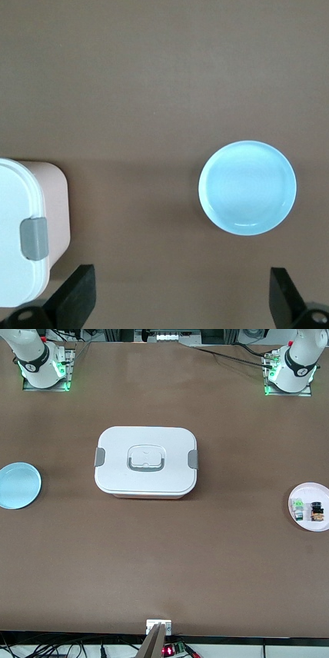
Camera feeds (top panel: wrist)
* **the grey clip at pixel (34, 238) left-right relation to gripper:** left
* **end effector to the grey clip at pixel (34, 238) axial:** 10.6 inches
